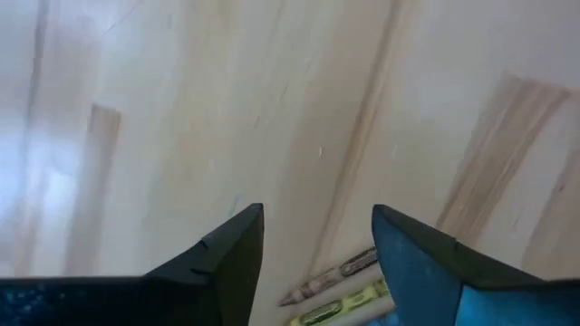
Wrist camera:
* **forward reach from the fingertips to the yellow-green at (335, 309) (inches):** 1.3
* **shift to point the jaws at the yellow-green at (335, 309) (inches; positive means right and down):** (+0.6, +3.1)
